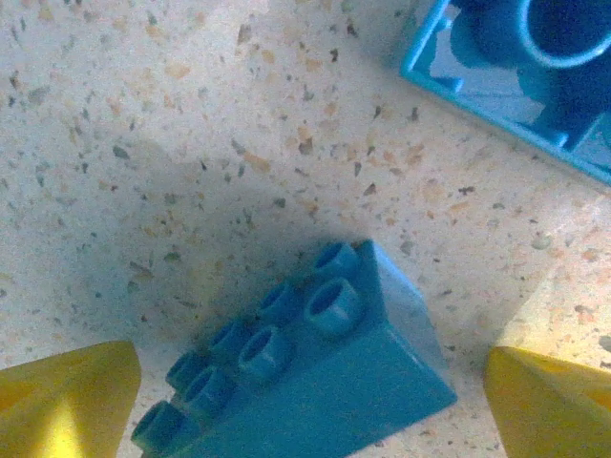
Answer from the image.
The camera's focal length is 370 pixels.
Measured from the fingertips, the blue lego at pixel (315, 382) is 1.5 inches away.
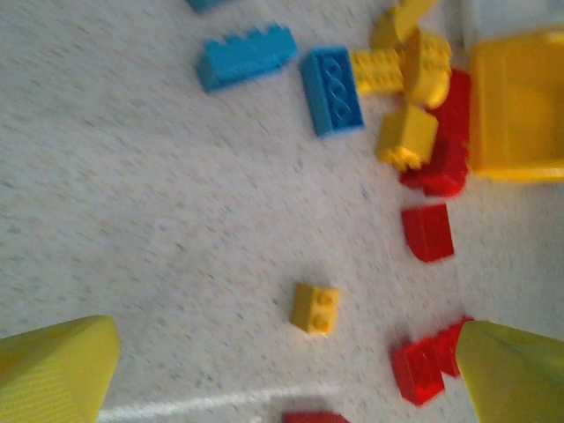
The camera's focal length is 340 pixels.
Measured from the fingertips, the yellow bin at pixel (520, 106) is 16.0 inches away.
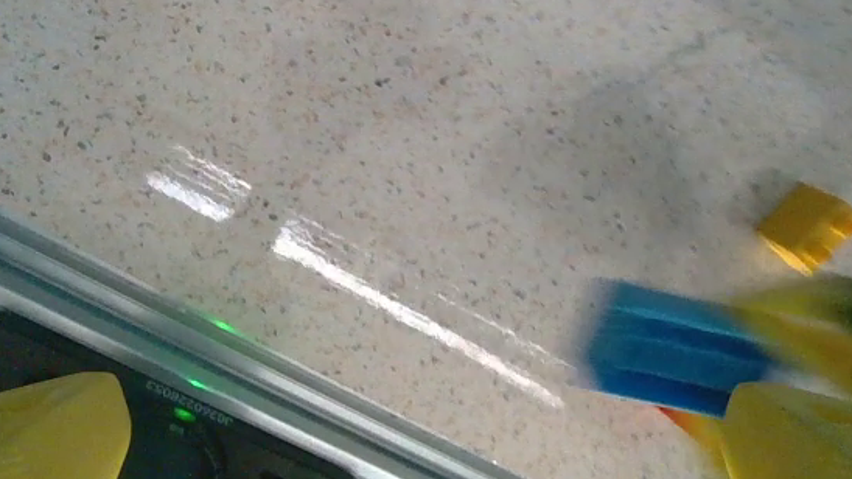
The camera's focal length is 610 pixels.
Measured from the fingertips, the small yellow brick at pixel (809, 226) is 9.7 inches away.
